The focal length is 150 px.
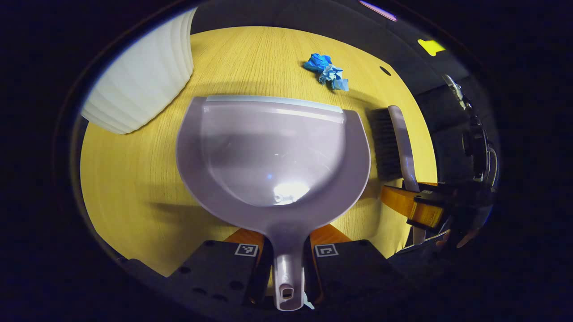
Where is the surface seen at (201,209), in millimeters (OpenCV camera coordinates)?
(-99, 60, 138)

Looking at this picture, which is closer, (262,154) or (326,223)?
(326,223)

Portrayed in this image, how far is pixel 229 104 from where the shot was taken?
0.14m

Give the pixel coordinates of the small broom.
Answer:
(398, 143)

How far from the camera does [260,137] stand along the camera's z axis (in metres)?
0.16

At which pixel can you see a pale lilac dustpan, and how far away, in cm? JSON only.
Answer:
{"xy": [273, 147], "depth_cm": 15.8}

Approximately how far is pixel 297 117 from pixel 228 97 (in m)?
0.09

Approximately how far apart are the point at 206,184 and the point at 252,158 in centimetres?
5.9

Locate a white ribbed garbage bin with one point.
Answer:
(143,76)

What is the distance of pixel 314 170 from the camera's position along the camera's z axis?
0.532 feet

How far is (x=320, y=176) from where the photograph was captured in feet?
0.53

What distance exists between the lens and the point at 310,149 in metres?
0.17

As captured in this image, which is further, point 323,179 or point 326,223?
point 323,179

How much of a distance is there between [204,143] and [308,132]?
0.12m

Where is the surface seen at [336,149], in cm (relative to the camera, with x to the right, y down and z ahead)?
(6.3, -2.1, 17.0)

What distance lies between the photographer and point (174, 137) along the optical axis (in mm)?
142

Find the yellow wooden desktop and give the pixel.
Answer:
[134,188]

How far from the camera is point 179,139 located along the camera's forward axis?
4.39 inches

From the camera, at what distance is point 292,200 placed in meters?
0.15

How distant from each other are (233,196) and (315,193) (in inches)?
3.49

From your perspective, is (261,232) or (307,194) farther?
(307,194)
